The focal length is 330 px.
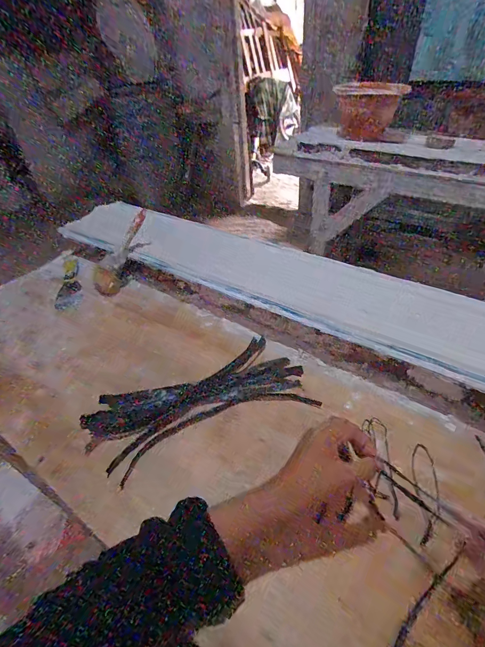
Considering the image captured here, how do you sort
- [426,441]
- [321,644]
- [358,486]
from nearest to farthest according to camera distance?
[321,644], [358,486], [426,441]

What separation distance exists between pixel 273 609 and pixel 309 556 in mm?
59

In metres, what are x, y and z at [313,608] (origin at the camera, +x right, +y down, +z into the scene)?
(0.068, 0.276, 0.317)

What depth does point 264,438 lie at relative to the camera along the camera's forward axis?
441 mm

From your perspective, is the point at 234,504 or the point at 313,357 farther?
the point at 313,357

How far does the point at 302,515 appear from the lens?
372 mm

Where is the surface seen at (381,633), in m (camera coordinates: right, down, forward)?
(0.128, 0.284, 0.301)

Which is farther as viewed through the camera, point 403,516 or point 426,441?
point 426,441

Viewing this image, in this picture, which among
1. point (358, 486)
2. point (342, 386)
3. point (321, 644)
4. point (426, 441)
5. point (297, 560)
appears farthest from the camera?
point (342, 386)

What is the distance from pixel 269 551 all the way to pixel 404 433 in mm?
230

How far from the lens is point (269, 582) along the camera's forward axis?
0.33 m

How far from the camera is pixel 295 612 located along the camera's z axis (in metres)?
0.32

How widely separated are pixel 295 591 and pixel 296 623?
0.02 metres

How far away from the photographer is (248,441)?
0.44 meters

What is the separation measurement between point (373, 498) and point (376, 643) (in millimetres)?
124

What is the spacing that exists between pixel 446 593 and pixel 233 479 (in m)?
0.23

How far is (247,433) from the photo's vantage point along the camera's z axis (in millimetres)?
445

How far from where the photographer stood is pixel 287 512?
14.63 inches

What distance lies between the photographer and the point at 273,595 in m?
0.32

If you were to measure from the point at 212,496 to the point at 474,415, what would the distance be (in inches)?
13.89

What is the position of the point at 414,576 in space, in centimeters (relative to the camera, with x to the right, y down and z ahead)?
(17.1, 25.2, 32.6)

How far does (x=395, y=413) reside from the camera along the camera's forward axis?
456mm

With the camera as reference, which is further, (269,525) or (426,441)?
(426,441)
